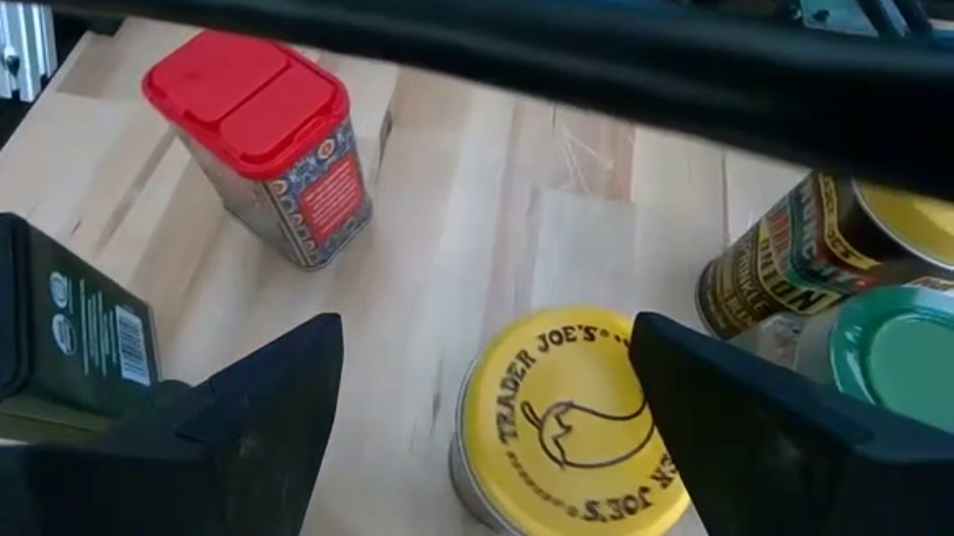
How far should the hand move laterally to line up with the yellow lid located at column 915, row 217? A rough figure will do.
right by 110 millimetres
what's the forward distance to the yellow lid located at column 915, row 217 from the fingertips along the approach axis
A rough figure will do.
31 millimetres
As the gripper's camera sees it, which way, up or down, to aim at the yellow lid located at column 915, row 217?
up
